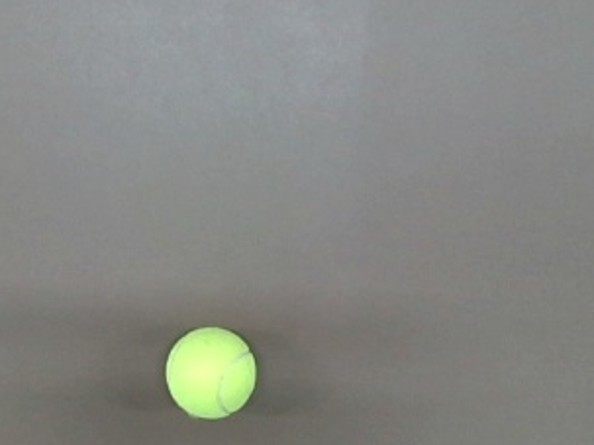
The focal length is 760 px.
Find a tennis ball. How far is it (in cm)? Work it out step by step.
Position in the image: (212, 371)
Edges: (211, 326), (211, 418)
Apparent size = 418 - 326 = 92 px
Actual size ≈ 6.4 cm
Depth = focal length * actual size / apparent size = 760 * 6.4 / 92 = 52.9 cm
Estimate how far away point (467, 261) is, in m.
0.583
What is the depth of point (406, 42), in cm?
57.1
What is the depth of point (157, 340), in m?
0.594
